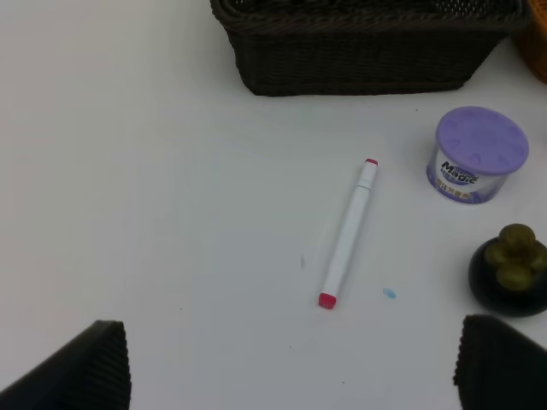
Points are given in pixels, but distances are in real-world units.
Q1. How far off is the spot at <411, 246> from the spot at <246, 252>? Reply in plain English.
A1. Looks like 0.177 meters.

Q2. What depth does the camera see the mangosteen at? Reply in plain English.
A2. Somewhere near 0.473 meters.

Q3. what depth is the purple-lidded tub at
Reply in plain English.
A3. Around 0.534 meters.

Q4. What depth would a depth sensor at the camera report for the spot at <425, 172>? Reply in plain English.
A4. Roughly 0.624 meters from the viewpoint.

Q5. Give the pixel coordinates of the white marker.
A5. <349, 232>

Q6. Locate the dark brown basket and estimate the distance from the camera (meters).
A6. <359, 52>, 0.602 meters

